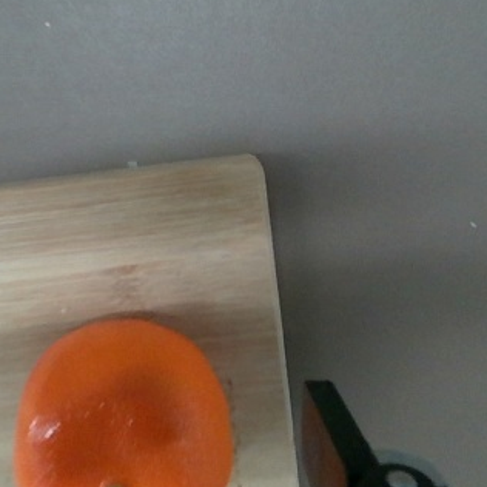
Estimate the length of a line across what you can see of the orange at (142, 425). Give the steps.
Physical size ≈ 6.9 cm
Opposite edges: (17, 425), (230, 425)
Size in pixels = 230 − 17 = 213 px
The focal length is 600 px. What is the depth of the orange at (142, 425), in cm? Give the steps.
Depth = focal length × physical size / size in pixels = 600 × 6.9 / 213 = 19.4 cm
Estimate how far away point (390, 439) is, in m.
0.247
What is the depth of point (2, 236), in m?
0.226
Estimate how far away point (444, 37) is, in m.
0.225
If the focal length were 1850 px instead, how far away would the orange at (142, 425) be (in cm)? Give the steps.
Depth = focal length × physical size / size in pixels = 1850 × 6.9 / 213 = 59.9 cm
